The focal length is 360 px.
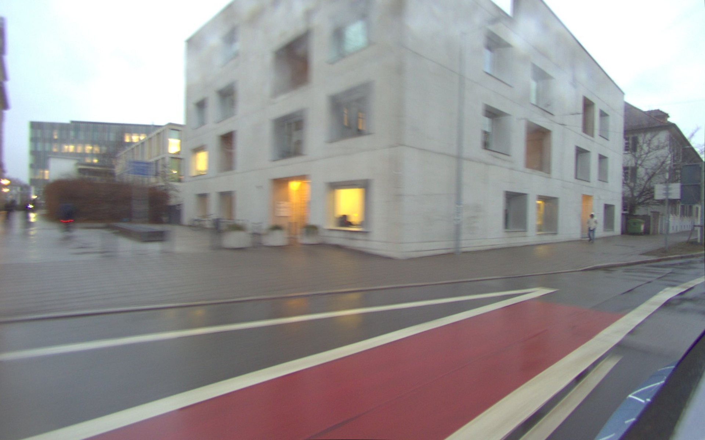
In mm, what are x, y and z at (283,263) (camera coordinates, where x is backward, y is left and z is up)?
(-10495, 1861, -1310)

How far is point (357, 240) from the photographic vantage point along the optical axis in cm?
1417

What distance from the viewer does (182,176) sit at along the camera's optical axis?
3037 centimetres

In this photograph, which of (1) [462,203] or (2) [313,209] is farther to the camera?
(2) [313,209]

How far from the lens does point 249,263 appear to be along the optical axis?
10.1 meters

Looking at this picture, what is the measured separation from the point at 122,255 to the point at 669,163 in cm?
4869

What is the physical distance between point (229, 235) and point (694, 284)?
13356mm

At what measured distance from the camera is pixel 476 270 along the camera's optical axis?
36.1 ft

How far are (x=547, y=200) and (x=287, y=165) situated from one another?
51.1 ft

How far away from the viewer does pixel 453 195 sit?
1454cm

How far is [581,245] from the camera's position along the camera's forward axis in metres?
19.8

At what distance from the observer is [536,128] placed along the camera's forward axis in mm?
21305

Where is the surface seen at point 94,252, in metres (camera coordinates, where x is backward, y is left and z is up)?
(-11.38, 7.91, -1.11)

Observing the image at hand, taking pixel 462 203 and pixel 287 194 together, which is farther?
pixel 287 194

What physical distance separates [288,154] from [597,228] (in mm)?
19384

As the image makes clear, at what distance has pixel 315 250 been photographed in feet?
43.3

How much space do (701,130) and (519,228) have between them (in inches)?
1071

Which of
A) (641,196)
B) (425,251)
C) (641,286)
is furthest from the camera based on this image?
(641,196)

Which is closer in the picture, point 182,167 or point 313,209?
point 313,209

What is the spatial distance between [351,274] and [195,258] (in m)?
4.65

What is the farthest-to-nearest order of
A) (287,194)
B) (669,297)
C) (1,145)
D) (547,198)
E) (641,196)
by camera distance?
1. (1,145)
2. (641,196)
3. (547,198)
4. (287,194)
5. (669,297)

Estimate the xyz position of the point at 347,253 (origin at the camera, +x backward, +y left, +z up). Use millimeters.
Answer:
(-12769, 21, -1264)

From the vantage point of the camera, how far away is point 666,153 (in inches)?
1494
